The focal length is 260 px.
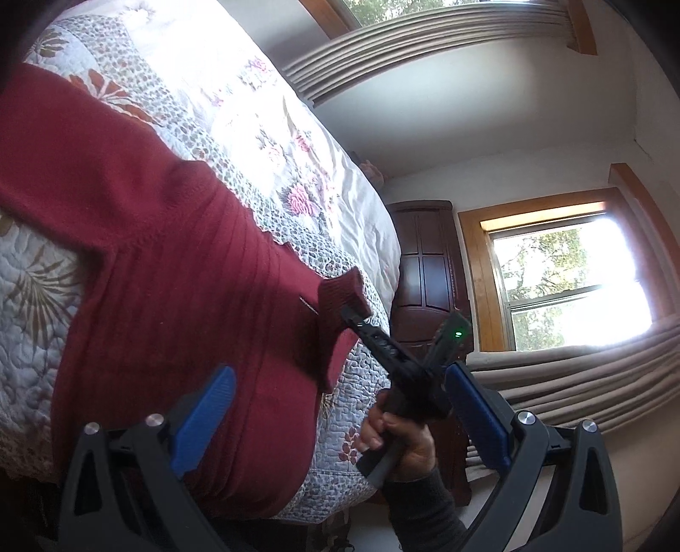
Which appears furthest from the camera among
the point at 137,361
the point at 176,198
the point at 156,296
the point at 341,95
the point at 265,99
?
the point at 341,95

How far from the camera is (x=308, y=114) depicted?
102.9 centimetres

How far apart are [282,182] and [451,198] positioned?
1.373 m

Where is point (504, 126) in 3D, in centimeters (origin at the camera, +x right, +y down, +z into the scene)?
(130.2, -129.4, 146.9)

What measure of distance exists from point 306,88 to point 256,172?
1.110 metres

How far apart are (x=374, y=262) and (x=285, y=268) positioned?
2.666 ft

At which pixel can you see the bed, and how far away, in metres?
[272,139], 0.806 metres

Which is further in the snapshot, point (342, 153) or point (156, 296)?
point (342, 153)

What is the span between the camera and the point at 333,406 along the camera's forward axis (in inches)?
24.50

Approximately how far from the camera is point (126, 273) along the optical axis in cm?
19.9

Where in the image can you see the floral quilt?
(37, 297)

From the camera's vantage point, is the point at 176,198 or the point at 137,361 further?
the point at 176,198

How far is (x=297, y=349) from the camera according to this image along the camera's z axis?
407 mm

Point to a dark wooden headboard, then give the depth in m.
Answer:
(429, 271), 1.430 m

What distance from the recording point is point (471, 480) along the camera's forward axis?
81.6 centimetres

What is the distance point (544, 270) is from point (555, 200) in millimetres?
512

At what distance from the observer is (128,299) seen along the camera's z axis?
197 mm

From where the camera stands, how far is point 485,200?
1.564 metres

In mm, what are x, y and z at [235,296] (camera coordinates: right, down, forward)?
(-129, 7, 310)

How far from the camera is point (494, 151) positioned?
1.694m

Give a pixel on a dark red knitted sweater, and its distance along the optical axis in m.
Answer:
(161,288), 0.231 m

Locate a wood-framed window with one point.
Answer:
(570,280)
